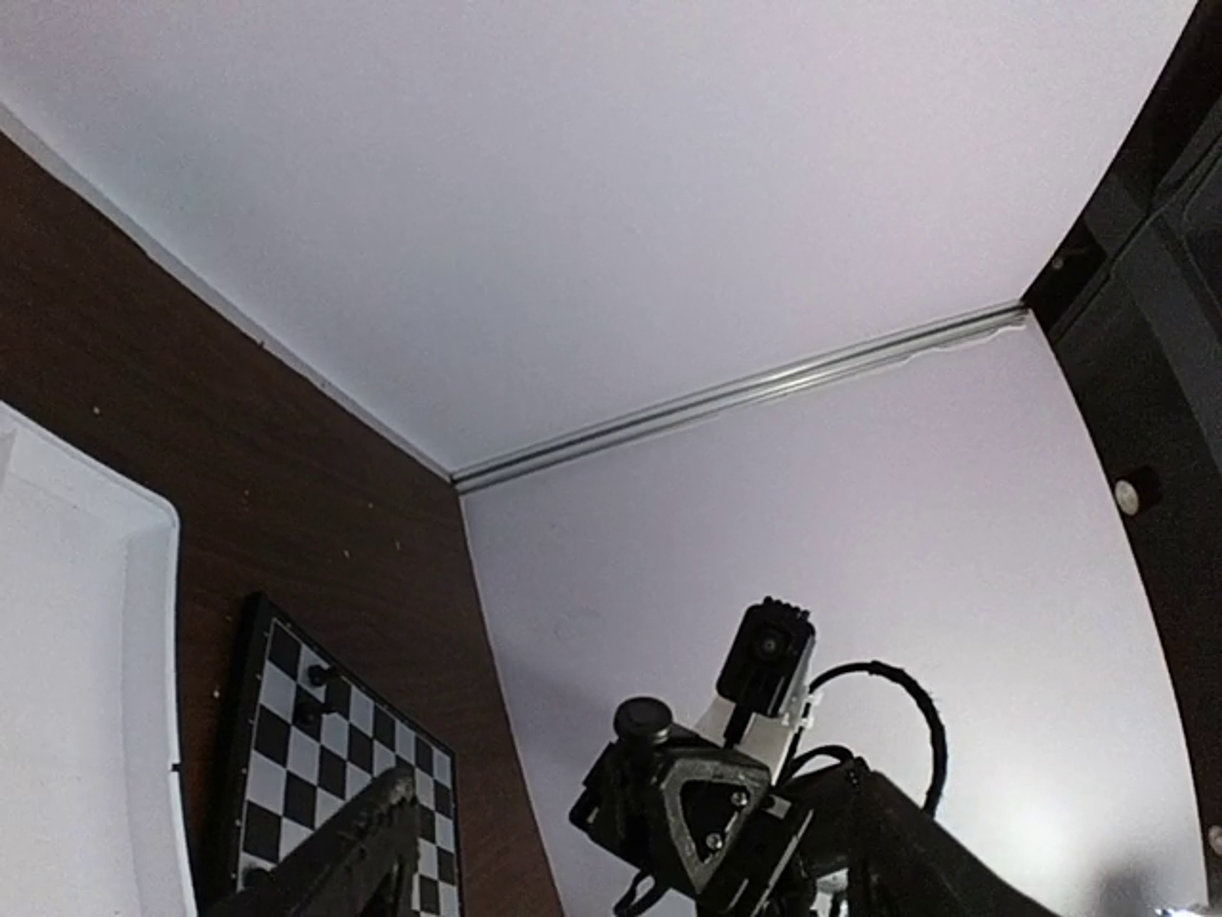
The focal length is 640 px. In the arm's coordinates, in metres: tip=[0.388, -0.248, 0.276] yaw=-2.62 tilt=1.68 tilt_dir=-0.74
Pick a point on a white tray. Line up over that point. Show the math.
White tray: pixel (121, 851)
Spot straight below the gripper: left of the picture
Error right in the picture ≈ 0.046 m
Error up in the picture ≈ 0.090 m
Picture right, in the arm's axes = (cos(yaw), sin(yaw)) = (cos(-2.62), sin(-2.62)) = (-0.867, -0.498)
Picture up, in the arm's axes = (-sin(yaw), cos(yaw)) = (0.498, -0.867)
Move = error right × picture right + error up × picture up = 0.046 × (-0.867, -0.498) + 0.090 × (0.498, -0.867) = (0.005, -0.101) m
Goal = tip + move = (0.388, -0.248) + (0.005, -0.101) = (0.393, -0.349) m
Length of the move = √(0.005² + (-0.101)²) = 0.101 m
Lined up before the move (within 0.02 m)? 0.101 ≥ 0.02, so no
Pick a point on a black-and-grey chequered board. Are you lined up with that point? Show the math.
Black-and-grey chequered board: pixel (308, 763)
Spot straight below the gripper: left of the picture
Error right in the picture ≈ 0.080 m
Error up in the picture ≈ 0.244 m
Picture right, in the arm's axes = (cos(yaw), sin(yaw)) = (cos(-2.62), sin(-2.62)) = (-0.867, -0.498)
Picture up, in the arm's axes = (-sin(yaw), cos(yaw)) = (0.498, -0.867)
Move = error right × picture right + error up × picture up = 0.080 × (-0.867, -0.498) + 0.244 × (0.498, -0.867) = (0.052, -0.251) m
Goal = tip + move = (0.388, -0.248) + (0.052, -0.251) = (0.440, -0.499) m
Length of the move = √(0.052² + (-0.251)²) = 0.256 m
Lined up (within 0.02 m)? 0.256 ≥ 0.02, so no
